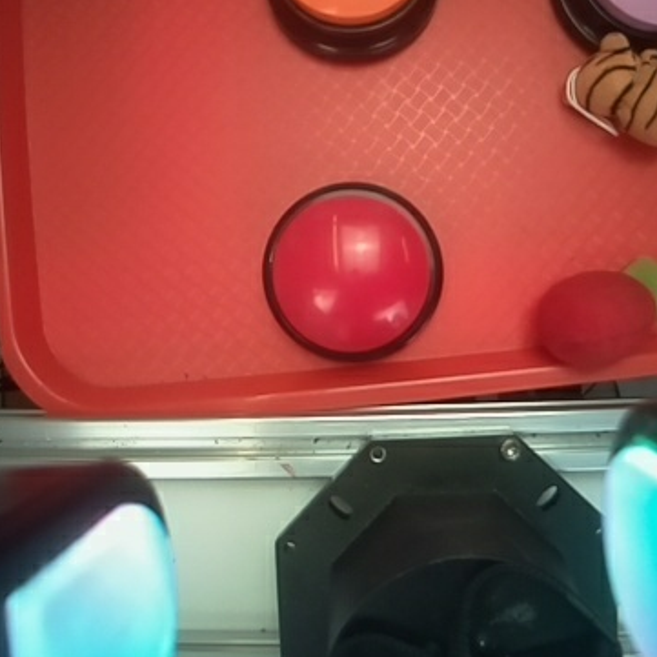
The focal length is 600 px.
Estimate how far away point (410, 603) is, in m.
0.200
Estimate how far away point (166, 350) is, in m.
0.306
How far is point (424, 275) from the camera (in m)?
0.280
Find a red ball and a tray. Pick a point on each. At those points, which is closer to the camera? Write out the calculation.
Red ball: pixel (594, 319), depth ≈ 27.2 cm
Tray: pixel (135, 111), depth ≈ 31.0 cm
Compare the depths: 27.2 < 31.0
Closer to the camera: red ball
